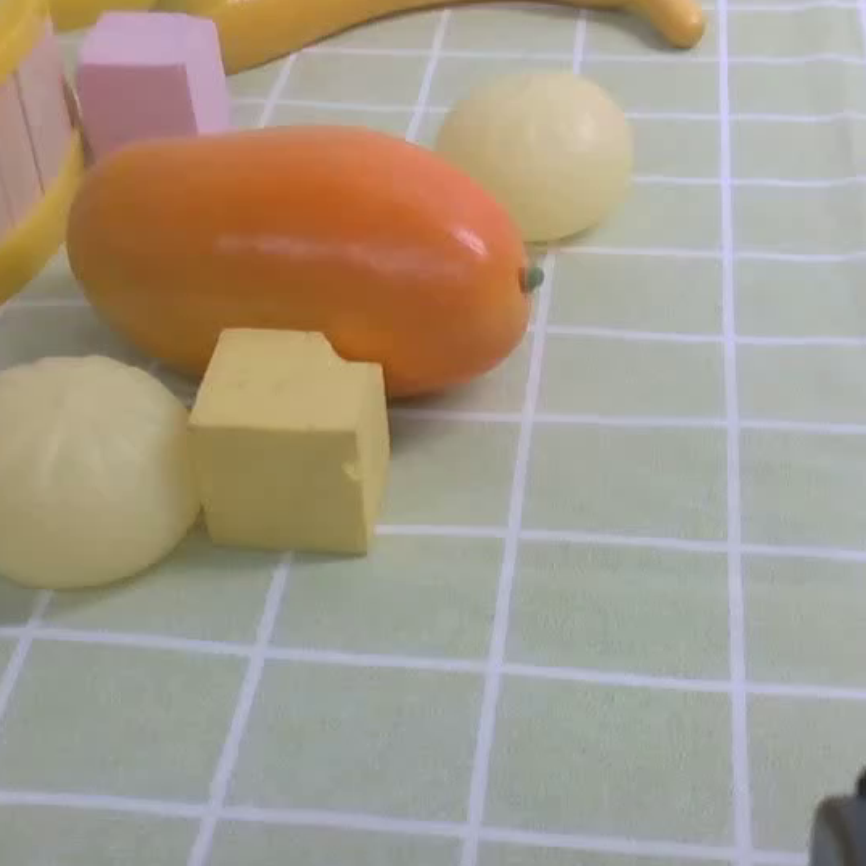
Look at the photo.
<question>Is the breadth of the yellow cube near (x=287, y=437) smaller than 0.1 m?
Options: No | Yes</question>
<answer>Yes</answer>
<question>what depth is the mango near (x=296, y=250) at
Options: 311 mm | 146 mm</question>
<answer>311 mm</answer>
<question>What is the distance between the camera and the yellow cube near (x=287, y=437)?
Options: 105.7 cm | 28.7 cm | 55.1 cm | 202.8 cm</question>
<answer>28.7 cm</answer>
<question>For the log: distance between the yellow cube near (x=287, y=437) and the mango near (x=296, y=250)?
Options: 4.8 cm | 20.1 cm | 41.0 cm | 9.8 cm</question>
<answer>4.8 cm</answer>
